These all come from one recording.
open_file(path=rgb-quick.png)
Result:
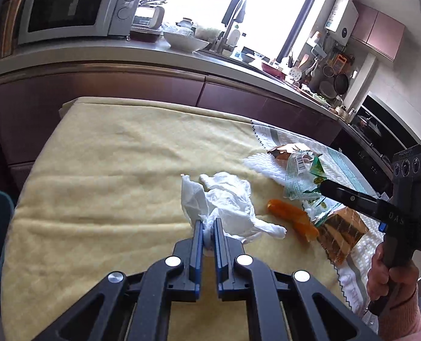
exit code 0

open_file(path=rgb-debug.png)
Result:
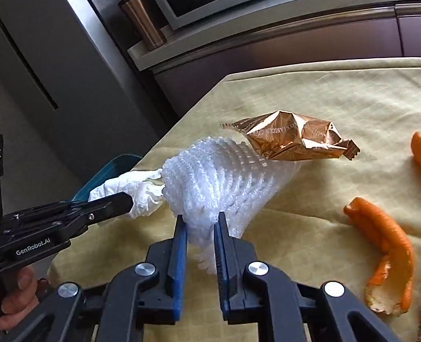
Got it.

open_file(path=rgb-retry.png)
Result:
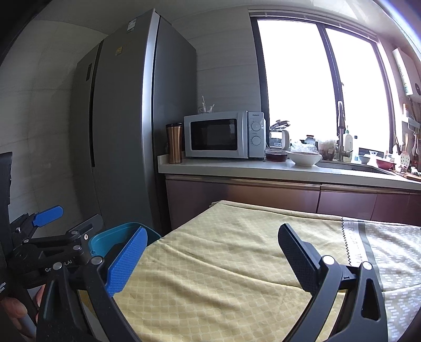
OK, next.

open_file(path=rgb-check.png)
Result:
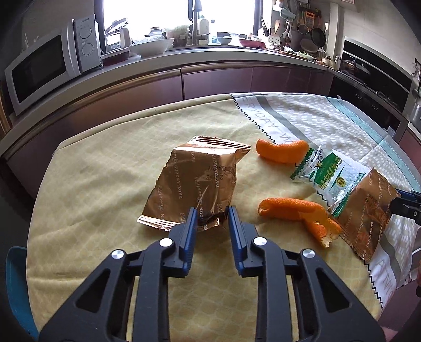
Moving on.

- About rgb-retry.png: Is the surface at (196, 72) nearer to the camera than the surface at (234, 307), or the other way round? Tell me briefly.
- The surface at (234, 307) sits closer.
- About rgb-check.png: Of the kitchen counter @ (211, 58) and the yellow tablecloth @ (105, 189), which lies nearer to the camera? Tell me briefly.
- The yellow tablecloth is nearer the lens.
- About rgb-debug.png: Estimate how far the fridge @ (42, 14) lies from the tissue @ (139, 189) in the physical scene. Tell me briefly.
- ~81.4 cm
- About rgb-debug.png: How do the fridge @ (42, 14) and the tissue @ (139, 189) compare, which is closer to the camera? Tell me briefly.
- That would be the tissue.
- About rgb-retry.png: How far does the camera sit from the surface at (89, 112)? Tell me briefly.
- 75.8 cm.
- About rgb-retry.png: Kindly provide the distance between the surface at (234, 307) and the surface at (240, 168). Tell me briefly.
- Estimated: 53.5 cm.
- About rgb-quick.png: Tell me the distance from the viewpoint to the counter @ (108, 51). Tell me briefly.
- 35.3 cm or so.
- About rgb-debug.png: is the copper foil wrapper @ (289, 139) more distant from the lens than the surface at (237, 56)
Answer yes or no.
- no
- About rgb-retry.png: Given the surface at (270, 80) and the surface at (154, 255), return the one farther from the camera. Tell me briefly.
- The surface at (270, 80) is further.
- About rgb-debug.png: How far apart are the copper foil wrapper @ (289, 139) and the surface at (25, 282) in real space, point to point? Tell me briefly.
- I get 22.1 cm.
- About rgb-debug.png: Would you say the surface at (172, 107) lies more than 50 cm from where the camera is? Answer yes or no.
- yes
